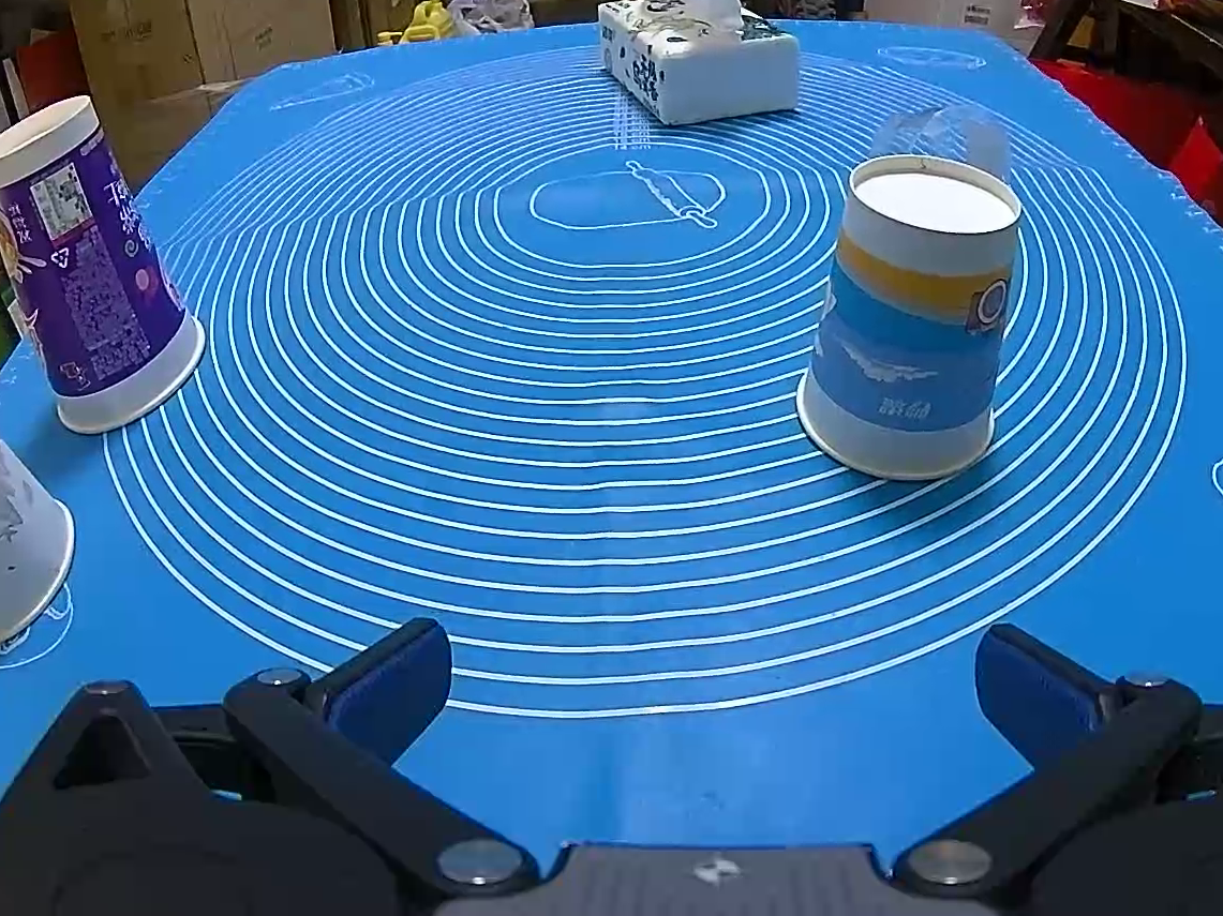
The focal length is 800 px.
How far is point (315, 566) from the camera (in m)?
0.221
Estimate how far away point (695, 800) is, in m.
0.176
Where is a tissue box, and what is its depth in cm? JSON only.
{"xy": [702, 60], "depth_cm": 42.1}
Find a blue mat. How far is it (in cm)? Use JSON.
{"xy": [525, 403], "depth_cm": 27.4}
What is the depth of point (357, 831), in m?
0.062
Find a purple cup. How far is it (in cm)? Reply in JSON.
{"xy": [91, 274], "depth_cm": 22.9}
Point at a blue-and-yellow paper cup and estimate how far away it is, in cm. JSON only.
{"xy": [916, 323], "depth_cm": 21.6}
